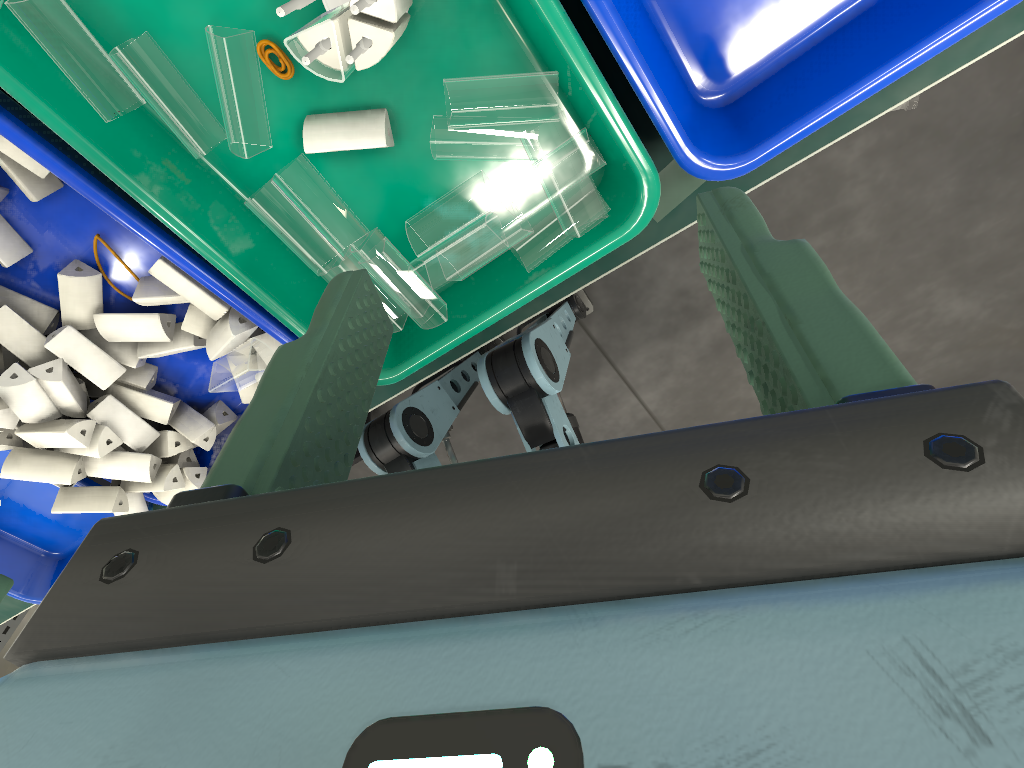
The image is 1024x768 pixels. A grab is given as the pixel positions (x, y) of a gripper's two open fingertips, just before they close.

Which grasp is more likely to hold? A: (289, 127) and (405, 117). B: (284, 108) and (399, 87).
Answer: A

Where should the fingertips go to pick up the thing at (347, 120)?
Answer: [[340, 89], [356, 163]]

